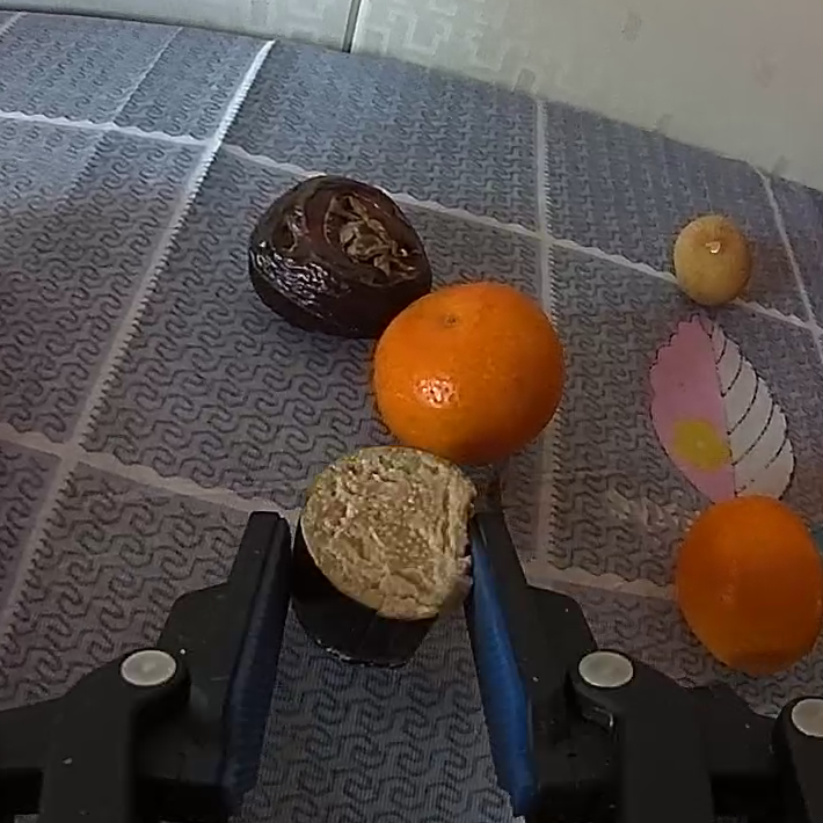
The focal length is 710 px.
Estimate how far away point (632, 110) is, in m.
0.27
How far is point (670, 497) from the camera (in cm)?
16.1
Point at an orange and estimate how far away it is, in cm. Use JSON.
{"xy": [471, 359], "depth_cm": 13.6}
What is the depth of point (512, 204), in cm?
21.5
